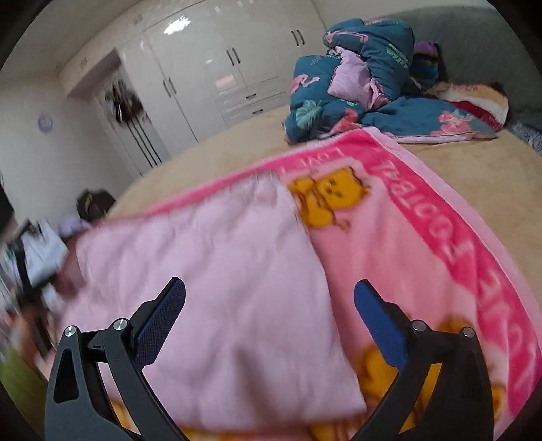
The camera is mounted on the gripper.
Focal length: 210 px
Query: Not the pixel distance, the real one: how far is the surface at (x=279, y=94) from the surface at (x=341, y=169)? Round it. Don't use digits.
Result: Two hundred sixteen centimetres.
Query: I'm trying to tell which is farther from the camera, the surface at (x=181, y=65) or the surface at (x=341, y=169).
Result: The surface at (x=181, y=65).
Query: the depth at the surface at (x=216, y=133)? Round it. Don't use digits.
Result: Two hundred twenty-four centimetres.
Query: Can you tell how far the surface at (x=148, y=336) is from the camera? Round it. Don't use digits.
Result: Seven centimetres.
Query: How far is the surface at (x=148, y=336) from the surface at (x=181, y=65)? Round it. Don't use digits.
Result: Two hundred fifty-eight centimetres.
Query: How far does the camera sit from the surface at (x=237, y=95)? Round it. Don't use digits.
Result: Two hundred one centimetres.
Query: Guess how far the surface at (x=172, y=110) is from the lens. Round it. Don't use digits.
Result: One hundred ninety-six centimetres.
